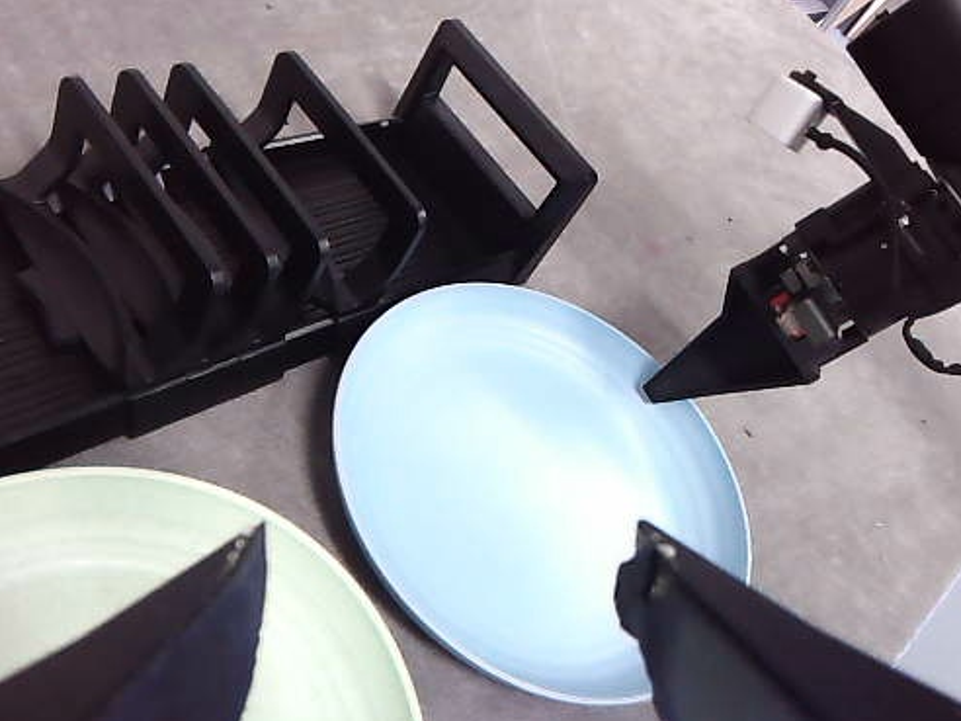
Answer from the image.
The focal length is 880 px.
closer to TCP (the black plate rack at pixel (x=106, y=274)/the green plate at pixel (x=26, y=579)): the green plate
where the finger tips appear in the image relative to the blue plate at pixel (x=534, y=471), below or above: below
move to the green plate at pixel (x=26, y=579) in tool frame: 137mm to the left, 91mm down and 140mm forward
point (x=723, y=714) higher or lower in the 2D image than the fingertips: lower
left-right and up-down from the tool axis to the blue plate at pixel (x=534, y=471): 37mm to the right and 112mm down
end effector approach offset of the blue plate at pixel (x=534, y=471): 257mm
